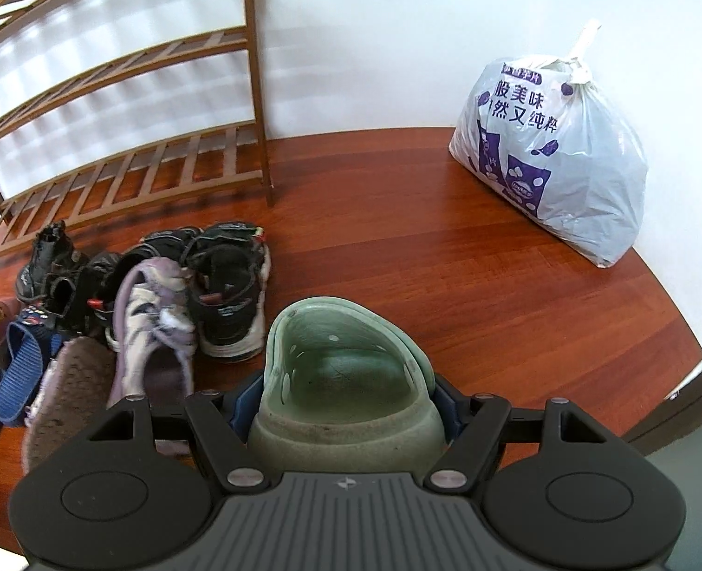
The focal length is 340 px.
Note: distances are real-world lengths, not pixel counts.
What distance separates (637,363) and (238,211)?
616 mm

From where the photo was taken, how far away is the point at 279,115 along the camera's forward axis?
60.8 centimetres

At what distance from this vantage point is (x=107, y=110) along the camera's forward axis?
1.539ft

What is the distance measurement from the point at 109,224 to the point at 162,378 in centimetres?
37.7

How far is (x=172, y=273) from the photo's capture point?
292 mm

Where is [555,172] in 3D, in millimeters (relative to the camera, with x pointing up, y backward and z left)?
(155, -389, -276)

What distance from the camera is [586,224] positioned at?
1.358 feet

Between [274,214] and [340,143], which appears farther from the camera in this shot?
[340,143]

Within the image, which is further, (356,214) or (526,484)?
(356,214)

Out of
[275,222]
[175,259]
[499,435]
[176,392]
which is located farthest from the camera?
[275,222]

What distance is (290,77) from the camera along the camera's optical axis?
21.86 inches

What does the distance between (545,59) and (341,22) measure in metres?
0.357

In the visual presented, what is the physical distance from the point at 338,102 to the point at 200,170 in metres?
0.301

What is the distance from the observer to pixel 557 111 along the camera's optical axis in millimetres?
361

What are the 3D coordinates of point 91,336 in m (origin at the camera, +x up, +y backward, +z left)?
(-0.054, -0.300, 0.288)

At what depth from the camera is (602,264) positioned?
44.4 centimetres

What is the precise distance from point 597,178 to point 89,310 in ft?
2.106

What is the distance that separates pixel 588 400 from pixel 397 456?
35.6 cm

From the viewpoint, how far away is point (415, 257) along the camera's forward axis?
439mm

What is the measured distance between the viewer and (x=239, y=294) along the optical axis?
0.293m

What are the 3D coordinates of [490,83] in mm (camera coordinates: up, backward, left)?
(289, -403, -200)

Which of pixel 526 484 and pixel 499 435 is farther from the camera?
pixel 499 435

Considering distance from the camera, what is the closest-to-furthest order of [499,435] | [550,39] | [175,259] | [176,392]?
[499,435], [176,392], [175,259], [550,39]
